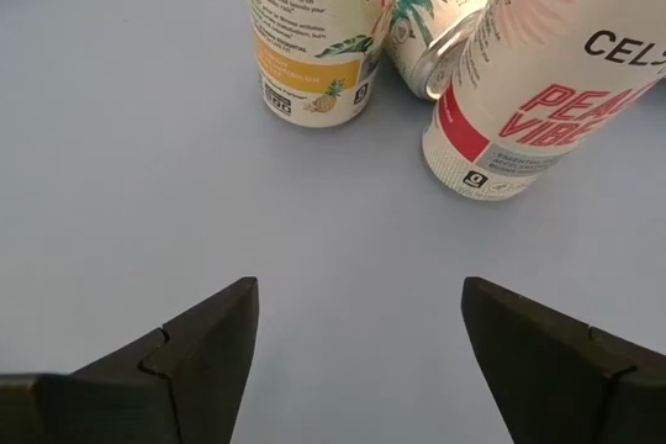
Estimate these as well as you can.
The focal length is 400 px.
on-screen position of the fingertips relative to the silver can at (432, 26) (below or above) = below
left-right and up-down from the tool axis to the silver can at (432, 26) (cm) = 3.5 right, then 7.7 up
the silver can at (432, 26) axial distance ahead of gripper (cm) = 9.0
